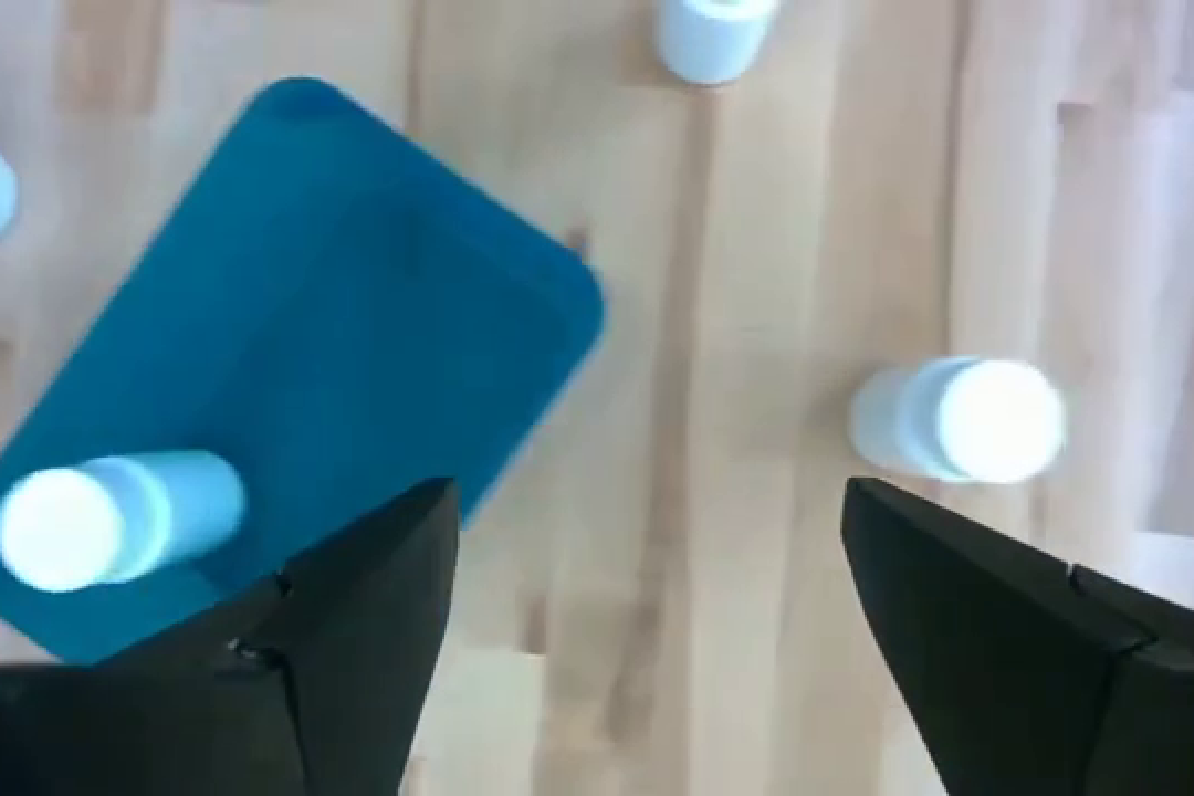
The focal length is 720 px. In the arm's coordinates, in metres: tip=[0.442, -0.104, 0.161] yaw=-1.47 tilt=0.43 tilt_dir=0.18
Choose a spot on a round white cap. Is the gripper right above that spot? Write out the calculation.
Round white cap: pixel (998, 405)
Spot straight below the gripper: (644, 475)
Gap right in the image ≈ 0.097 m
Gap up in the image ≈ 0.022 m
Image right, in the arm's axes = (cos(yaw), sin(yaw)) = (cos(-1.47), sin(-1.47)) = (0.101, -0.995)
Image up, in the arm's axes = (-sin(yaw), cos(yaw)) = (0.995, 0.101)
Move = gap right · image right + gap up · image up = 0.097 · (0.101, -0.995) + 0.022 · (0.995, 0.101) = (0.032, -0.094) m
Goal = tip + move = (0.442, -0.104) + (0.032, -0.094) = (0.474, -0.198) m
Length of the move = √(0.032² + (-0.094)²) = 0.099 m
Lined up (within 0.02 m)? 0.099 ≥ 0.02, so no
